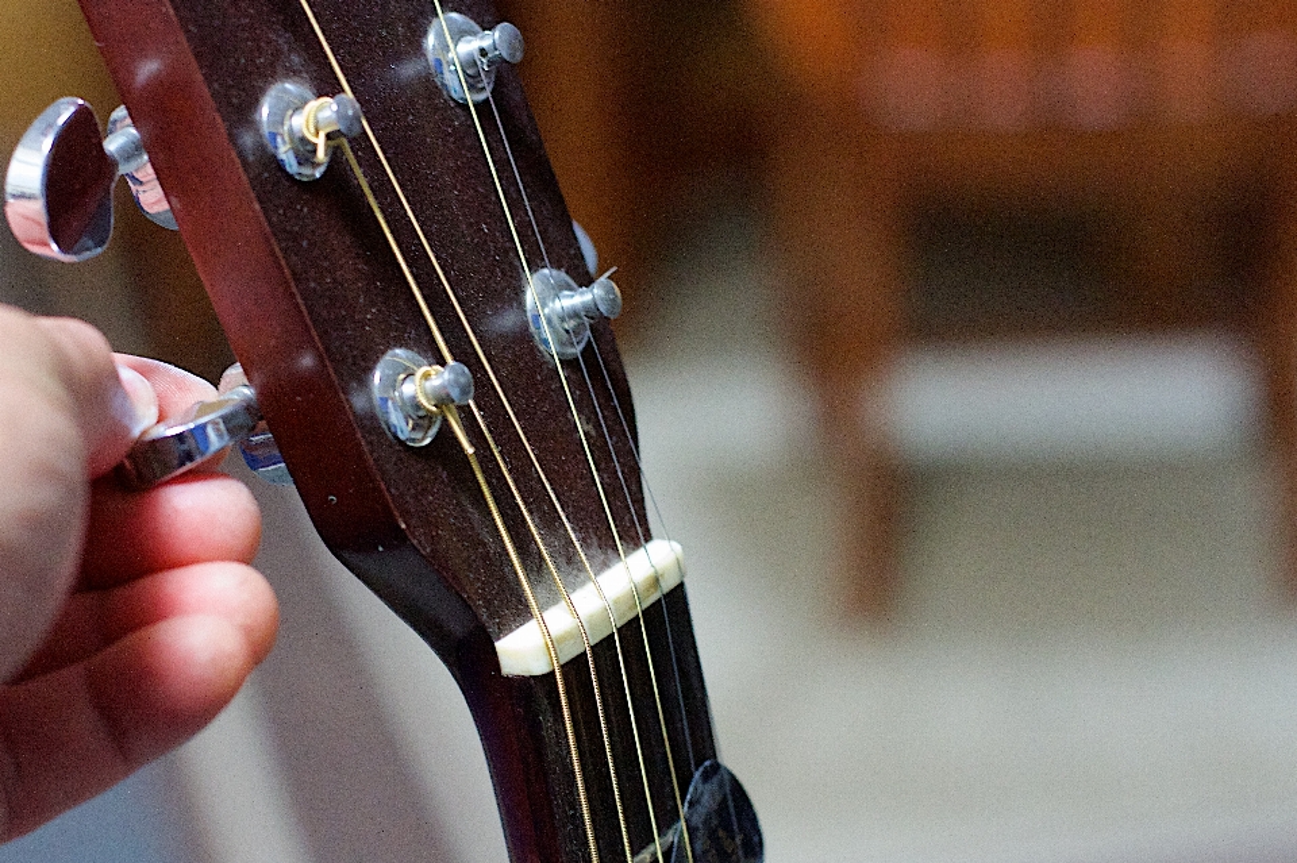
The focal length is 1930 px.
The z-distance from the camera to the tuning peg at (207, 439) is 379 millimetres.
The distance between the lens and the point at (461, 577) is 405 millimetres.
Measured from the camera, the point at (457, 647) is 416 millimetres away.
